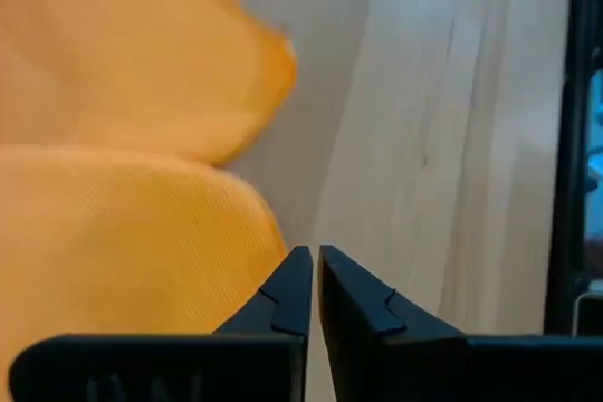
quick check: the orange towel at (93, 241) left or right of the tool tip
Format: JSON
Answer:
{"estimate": "left"}
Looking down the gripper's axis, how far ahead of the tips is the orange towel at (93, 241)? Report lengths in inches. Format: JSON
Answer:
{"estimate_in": 1.9}
